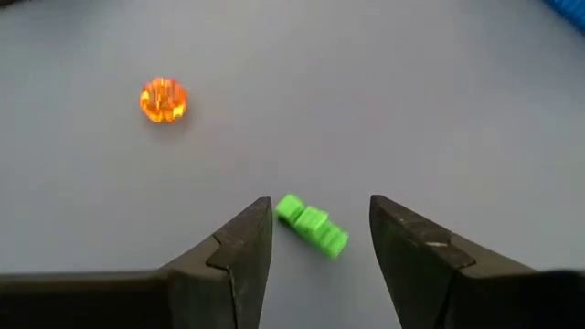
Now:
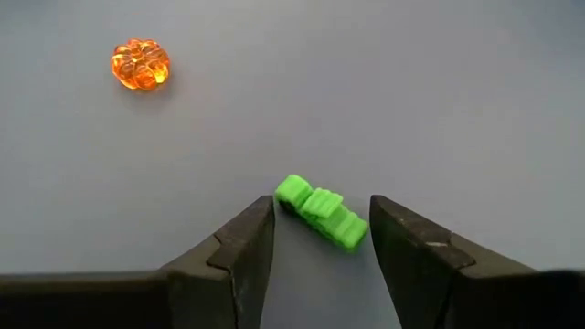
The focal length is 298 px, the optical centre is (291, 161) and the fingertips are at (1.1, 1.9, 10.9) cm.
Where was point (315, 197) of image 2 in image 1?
[306, 214]
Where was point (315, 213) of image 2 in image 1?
[307, 226]
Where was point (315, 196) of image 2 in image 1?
[306, 213]
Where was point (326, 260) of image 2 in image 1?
[315, 266]
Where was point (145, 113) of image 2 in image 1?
[166, 141]
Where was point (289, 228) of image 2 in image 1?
[284, 237]
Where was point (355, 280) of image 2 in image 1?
[341, 284]
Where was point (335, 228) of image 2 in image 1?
[322, 239]
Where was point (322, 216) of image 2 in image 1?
[311, 229]
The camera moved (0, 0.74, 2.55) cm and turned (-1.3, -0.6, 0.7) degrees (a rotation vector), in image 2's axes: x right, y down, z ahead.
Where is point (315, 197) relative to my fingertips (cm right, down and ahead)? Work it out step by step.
In image 1: (306, 214)
Lens distortion: small
With the camera's turn undone = (306, 214) rotated by (1.3, 0.6, -0.7) degrees = (310, 207)
Parallax in y = 207 − 197 = 10 px
Pixels from centre = 207 − 161 = 46 px
Depth = (focal length × move down − pixels from centre × move ahead) / parallax = (298 × 0.74 − 46 × 2.55) / 10 = (220.52 − 117.3) / 10 = 103.22 / 10 = 10.3 cm
Right of the camera = (x − centre x) × depth / focal length = (315 − 291) × 10.3 / 298 = 0.8 cm
Down from the camera = (y − centre y) × depth / focal length = (197 − 161) × 10.3 / 298 = 1.2 cm
Offset = (right, down, depth) − fingertips = (0.8, 1.2, 10.3) − (1.1, 1.9, 10.9) = (-0.3, -0.7, -0.6) cm
Between the fingers? yes
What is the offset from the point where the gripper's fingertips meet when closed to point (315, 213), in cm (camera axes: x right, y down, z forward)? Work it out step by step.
In image 1: (307, 226)
Lens distortion: small
With the camera's turn undone = (307, 226) rotated by (1.3, 0.6, -0.7) degrees = (311, 219)
Parallax in y = 219 − 213 = 6 px, too small to triangulate
Estimated depth ≈ 9.4 cm
Right of the camera = (x − centre x) × depth / focal length = (315 − 291) × 9.4 / 298 = 0.8 cm
Down from the camera = (y − centre y) × depth / focal length = (213 − 161) × 9.4 / 298 = 1.6 cm
Offset = (right, down, depth) − fingertips = (0.8, 1.6, 9.4) − (1.1, 1.9, 10.9) = (-0.3, -0.3, -1.5) cm
Between the fingers? yes
